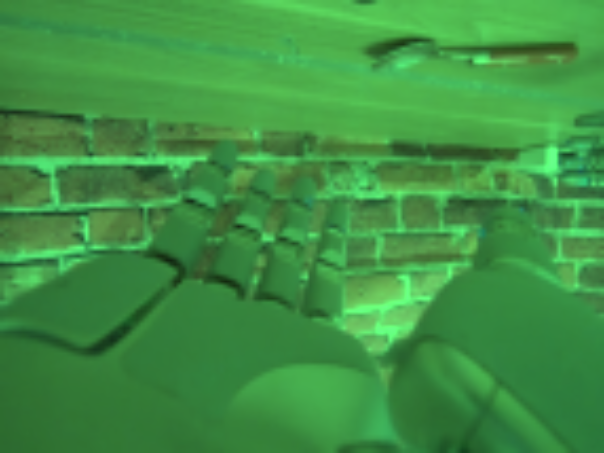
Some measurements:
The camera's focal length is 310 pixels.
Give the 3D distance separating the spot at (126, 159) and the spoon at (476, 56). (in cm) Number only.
52.9
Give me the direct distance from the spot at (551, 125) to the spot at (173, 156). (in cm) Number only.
67.8
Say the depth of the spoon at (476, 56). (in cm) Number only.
30.3
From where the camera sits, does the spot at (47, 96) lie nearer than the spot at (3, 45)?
no
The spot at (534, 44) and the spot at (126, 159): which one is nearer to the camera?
spot at (534, 44)
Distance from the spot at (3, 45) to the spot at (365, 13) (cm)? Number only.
32.8
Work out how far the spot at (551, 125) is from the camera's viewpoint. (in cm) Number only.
56.9
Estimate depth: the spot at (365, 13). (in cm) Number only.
25.1
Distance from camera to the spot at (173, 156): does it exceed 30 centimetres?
yes
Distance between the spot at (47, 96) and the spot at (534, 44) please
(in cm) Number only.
56.1
